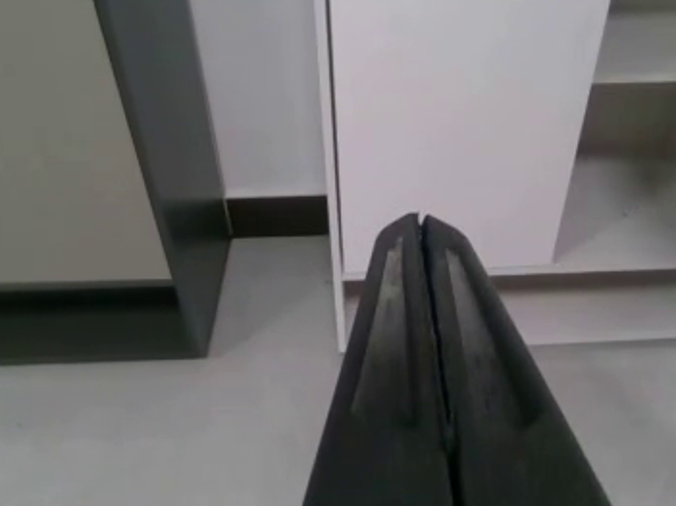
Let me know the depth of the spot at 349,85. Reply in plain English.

The camera depth at the spot at 349,85 is 23 inches.

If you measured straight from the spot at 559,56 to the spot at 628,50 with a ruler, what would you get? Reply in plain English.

The actual distance between the spot at 559,56 and the spot at 628,50 is close to 7 inches.

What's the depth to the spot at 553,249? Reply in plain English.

The estimated depth of the spot at 553,249 from the camera is 28 inches.

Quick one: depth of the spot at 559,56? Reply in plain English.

Relative to the camera, the spot at 559,56 sits at a depth of 22 inches.

